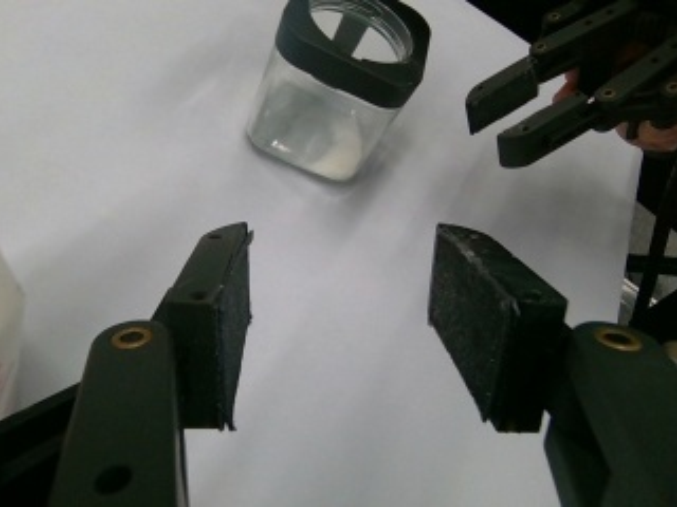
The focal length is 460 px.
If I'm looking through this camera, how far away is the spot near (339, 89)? 22.0 cm.
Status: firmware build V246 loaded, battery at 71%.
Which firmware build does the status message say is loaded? V246
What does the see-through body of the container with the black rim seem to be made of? It seems to be made of clear plastic or glass.
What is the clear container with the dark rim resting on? It is resting on a white surface.
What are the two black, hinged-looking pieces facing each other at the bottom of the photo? Gripper fingers
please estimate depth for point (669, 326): 48.7 cm.
